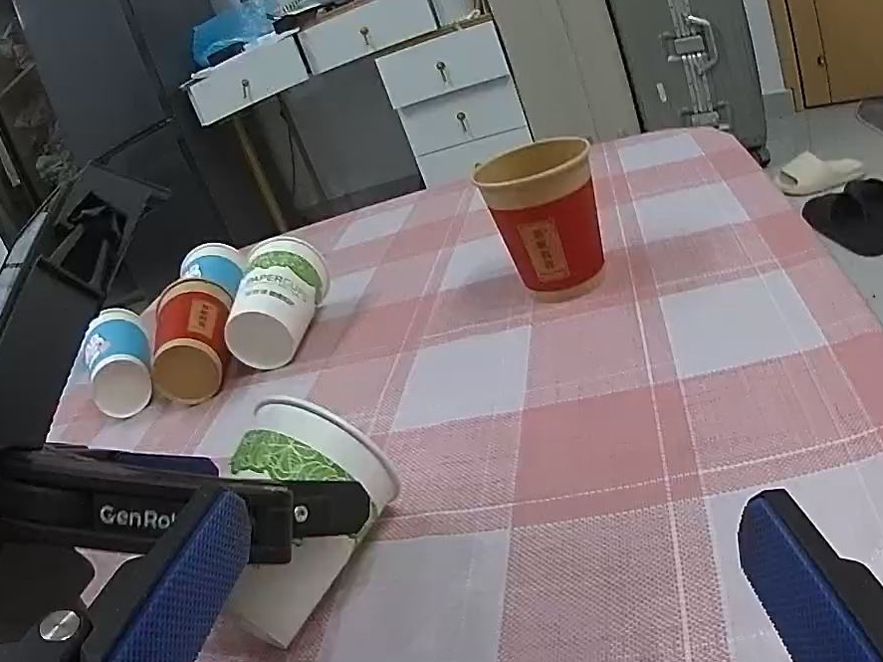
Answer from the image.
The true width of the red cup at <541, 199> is 6.0 cm.
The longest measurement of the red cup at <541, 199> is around 10.2 cm.
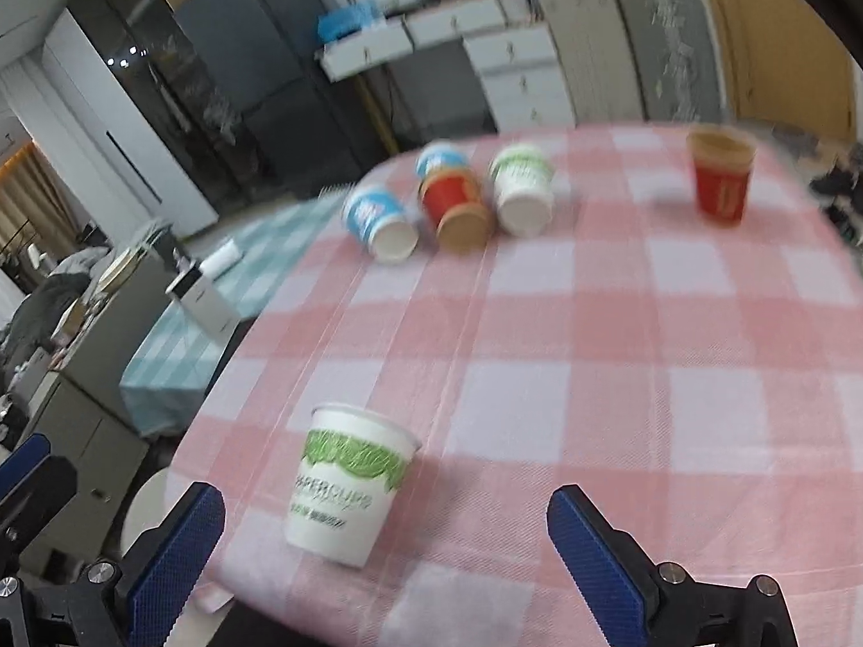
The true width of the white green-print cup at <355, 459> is 5.6 cm.
